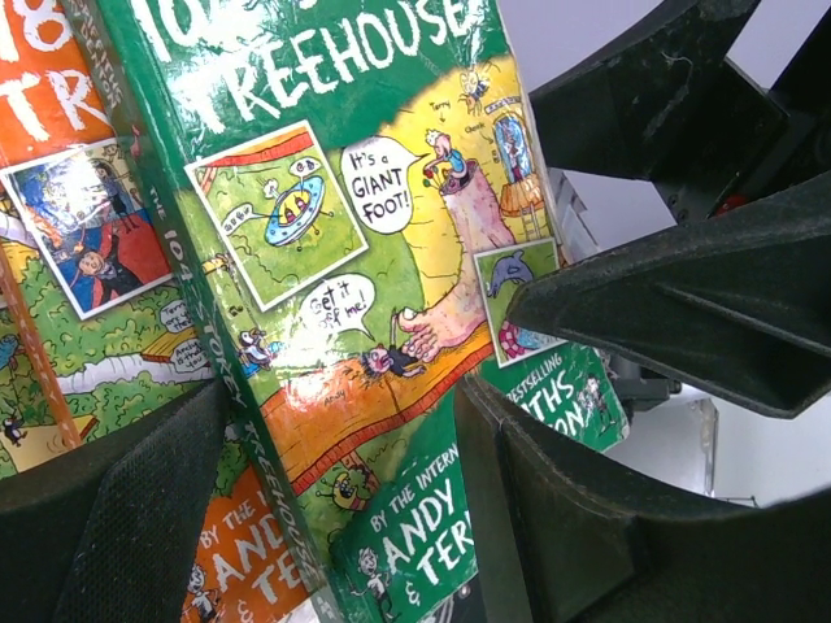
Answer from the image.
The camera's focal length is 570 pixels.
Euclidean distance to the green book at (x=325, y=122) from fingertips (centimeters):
7.1
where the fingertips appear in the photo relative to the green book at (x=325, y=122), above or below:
below
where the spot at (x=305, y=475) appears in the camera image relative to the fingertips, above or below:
below
